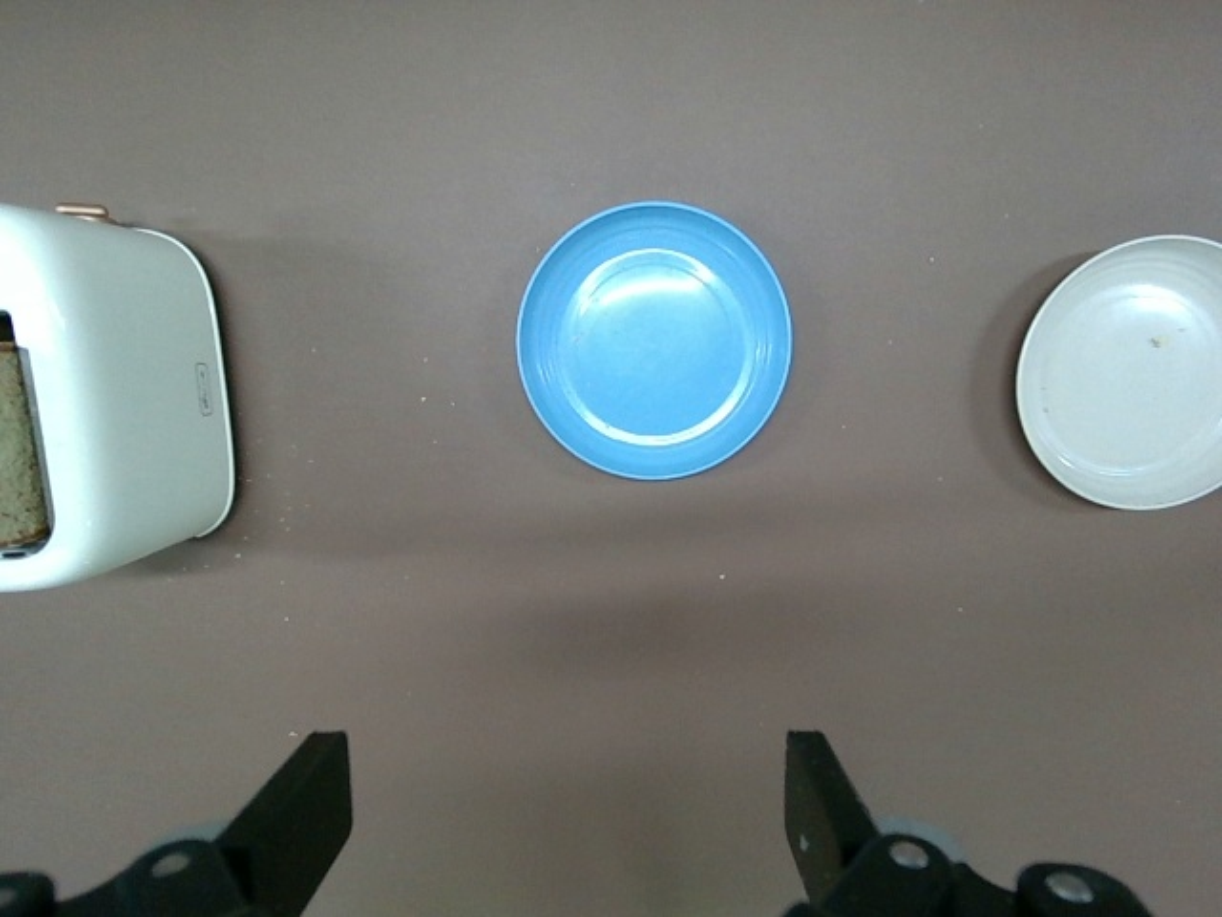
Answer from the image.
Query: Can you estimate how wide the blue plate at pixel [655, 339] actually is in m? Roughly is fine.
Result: 0.20
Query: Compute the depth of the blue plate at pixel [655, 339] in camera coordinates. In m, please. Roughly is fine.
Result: 0.55
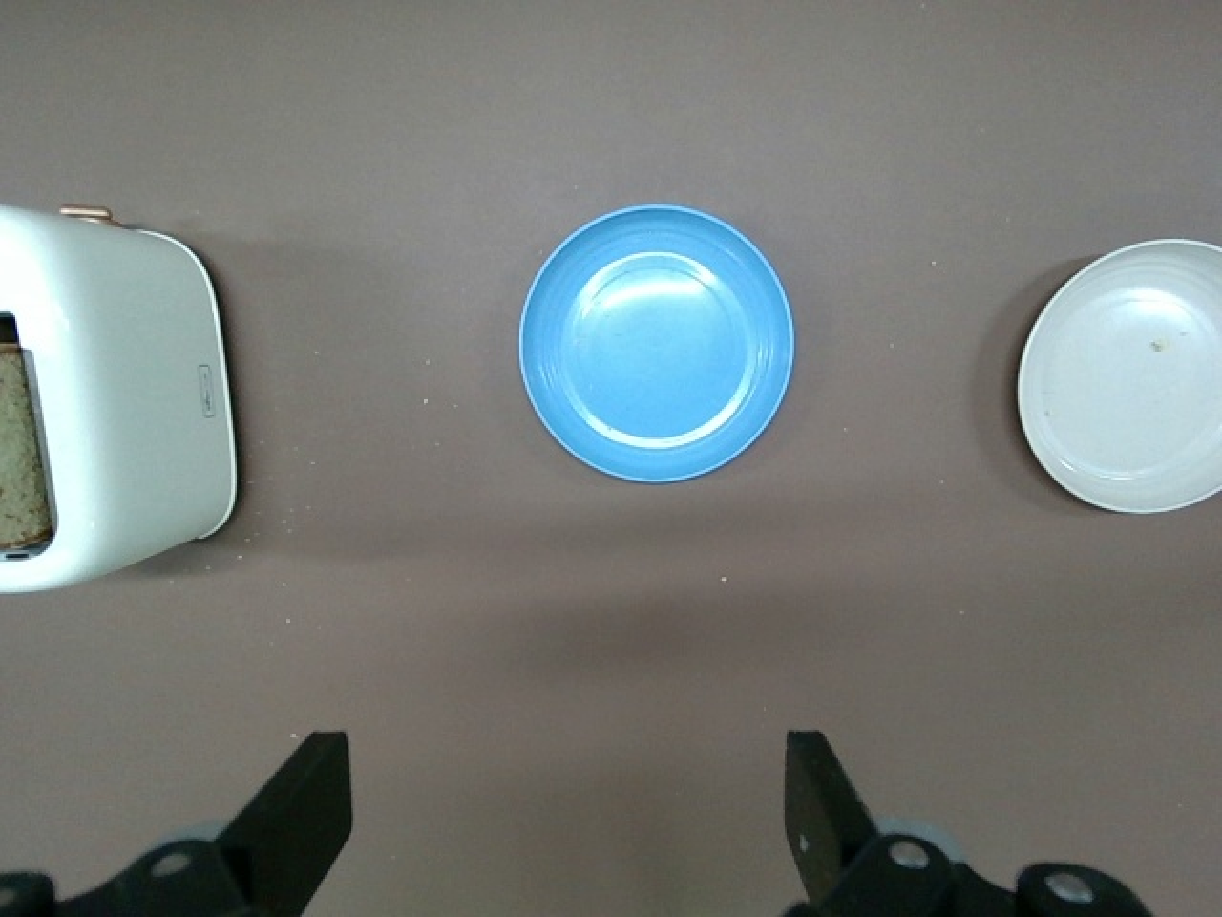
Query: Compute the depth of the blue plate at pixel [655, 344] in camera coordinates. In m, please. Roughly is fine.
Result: 0.55
